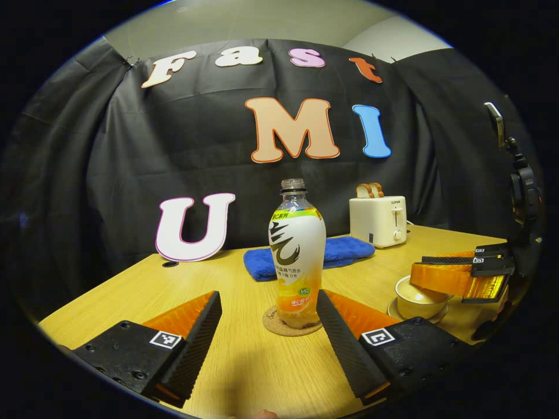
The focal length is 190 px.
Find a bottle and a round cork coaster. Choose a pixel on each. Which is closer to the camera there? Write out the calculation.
Bottle: at (297, 234), depth ≈ 17.0 cm
Round cork coaster: at (274, 323), depth ≈ 20.8 cm
Depths: 17.0 < 20.8
Answer: bottle
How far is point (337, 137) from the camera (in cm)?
70.2
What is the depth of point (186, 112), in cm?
61.0
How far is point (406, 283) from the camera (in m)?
0.177
